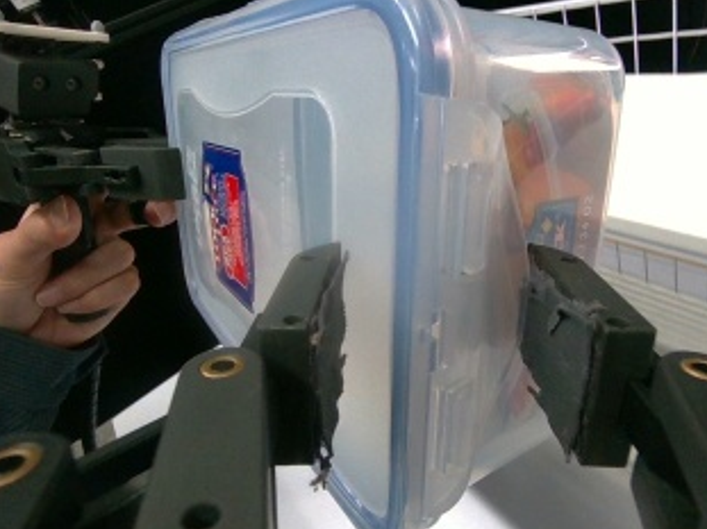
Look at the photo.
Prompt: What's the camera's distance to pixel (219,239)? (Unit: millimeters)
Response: Roughly 223 millimeters

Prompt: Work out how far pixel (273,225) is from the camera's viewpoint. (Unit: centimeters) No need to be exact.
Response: Roughly 18 centimeters

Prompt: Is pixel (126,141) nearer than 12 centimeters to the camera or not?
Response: No

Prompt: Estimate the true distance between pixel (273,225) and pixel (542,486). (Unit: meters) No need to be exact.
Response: Roughly 0.27 meters

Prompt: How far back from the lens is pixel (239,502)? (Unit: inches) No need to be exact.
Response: Roughly 2 inches

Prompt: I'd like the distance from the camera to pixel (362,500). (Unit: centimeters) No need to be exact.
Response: Roughly 12 centimeters

